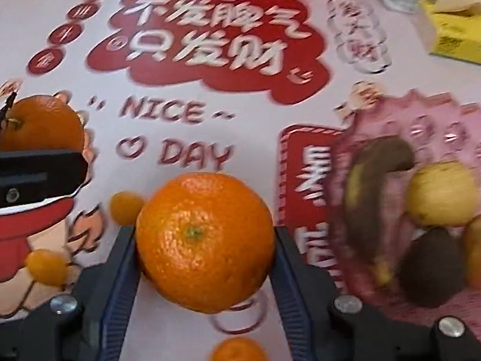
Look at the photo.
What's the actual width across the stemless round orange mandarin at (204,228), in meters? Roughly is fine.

About 0.04 m, judging by the image.

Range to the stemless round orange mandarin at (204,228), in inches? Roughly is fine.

Close to 4 in.

